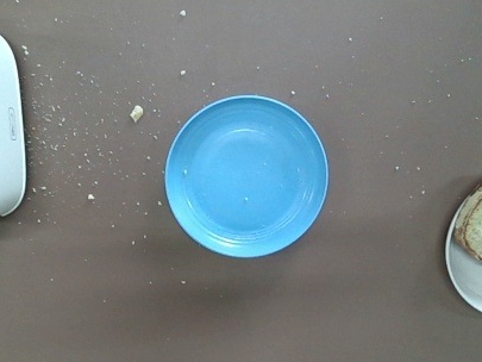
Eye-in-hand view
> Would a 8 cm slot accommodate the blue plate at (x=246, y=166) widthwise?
No
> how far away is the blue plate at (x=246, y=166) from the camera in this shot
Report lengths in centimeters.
57.5 cm
